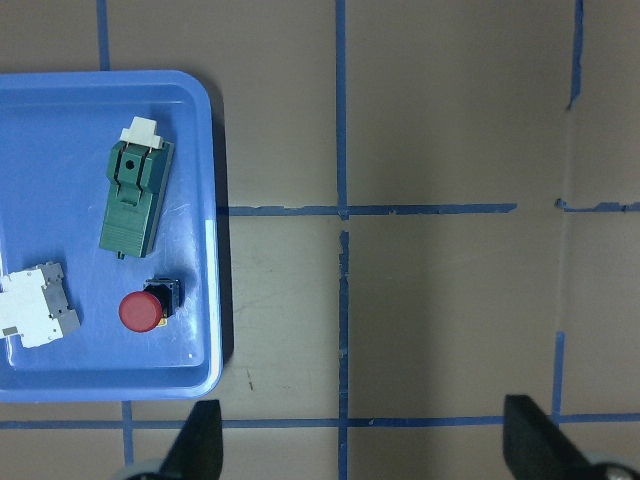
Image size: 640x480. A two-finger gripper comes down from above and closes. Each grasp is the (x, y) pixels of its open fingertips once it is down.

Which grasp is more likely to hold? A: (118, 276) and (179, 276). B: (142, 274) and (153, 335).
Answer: B

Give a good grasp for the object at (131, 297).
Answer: [[131, 280], [168, 328]]

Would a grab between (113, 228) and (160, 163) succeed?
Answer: No

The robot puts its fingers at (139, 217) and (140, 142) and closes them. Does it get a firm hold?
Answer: No

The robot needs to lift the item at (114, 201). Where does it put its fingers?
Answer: [[106, 182], [170, 198]]

